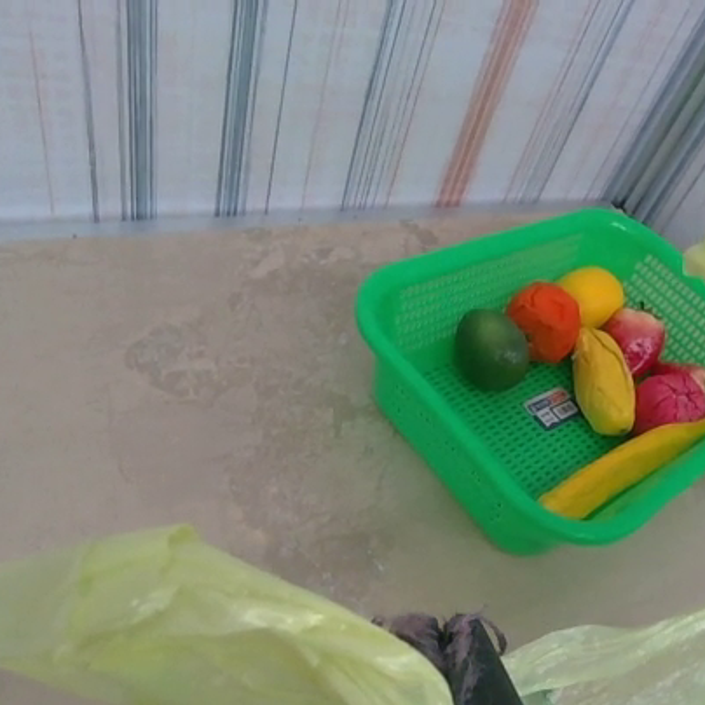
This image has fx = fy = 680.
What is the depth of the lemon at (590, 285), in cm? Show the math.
Real size ≈ 5.4 cm
Edge pixels: (581, 269), (608, 316)
Apparent size = sqrt((608 - 581)^2 + (316 - 269)^2) = 54 px
Distance = focal length * real size / apparent size = 680 * 5.4 / 54 = 68.0 cm
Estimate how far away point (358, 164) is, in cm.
71.3
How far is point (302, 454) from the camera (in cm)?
50.8
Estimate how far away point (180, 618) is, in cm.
8.0
